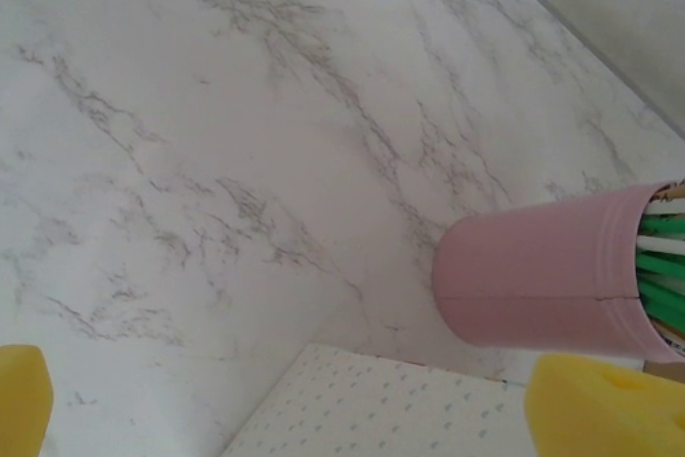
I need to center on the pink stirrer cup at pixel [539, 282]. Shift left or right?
It's right for the pink stirrer cup at pixel [539, 282].
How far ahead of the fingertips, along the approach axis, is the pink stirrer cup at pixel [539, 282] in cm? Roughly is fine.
I'd say 20 cm.
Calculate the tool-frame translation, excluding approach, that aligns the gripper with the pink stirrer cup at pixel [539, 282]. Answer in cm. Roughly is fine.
To line the gripper up with the pink stirrer cup at pixel [539, 282] in its own frame, it should move 15 cm right and 12 cm down.
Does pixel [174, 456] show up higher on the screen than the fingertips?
No.
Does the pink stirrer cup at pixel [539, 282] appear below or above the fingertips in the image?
In the image, the pink stirrer cup at pixel [539, 282] is above the fingertips.
